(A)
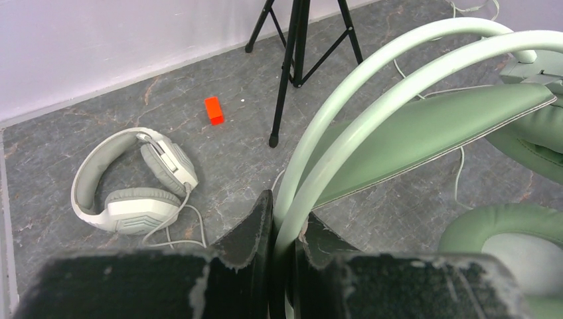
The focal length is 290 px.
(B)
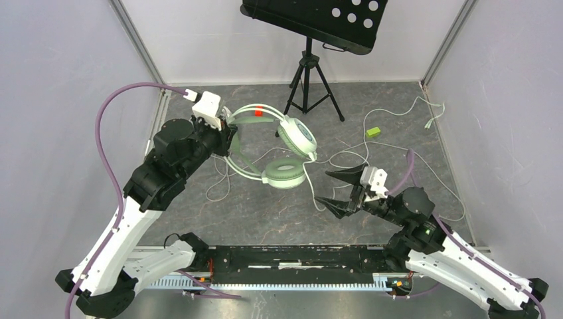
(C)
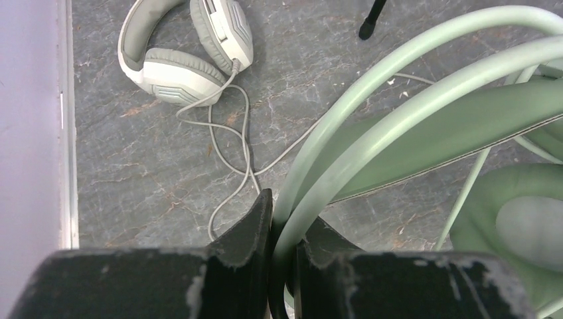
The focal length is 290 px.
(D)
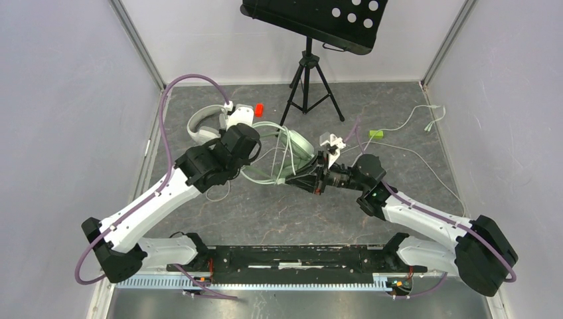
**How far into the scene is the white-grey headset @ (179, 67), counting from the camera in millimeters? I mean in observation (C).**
~338 mm

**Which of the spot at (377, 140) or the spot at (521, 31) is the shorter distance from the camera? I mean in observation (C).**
the spot at (377, 140)

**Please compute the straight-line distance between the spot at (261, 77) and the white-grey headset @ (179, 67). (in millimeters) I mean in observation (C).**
~124 mm

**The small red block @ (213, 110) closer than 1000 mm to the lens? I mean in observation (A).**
yes

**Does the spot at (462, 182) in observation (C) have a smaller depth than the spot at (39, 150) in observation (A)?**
yes

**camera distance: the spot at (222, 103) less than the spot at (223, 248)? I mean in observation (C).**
no

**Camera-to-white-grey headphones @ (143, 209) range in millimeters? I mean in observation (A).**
~413 mm

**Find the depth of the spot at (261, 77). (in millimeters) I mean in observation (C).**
~422 mm

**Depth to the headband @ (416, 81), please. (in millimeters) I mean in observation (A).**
~83 mm

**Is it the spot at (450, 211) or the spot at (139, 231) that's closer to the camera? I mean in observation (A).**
the spot at (139, 231)

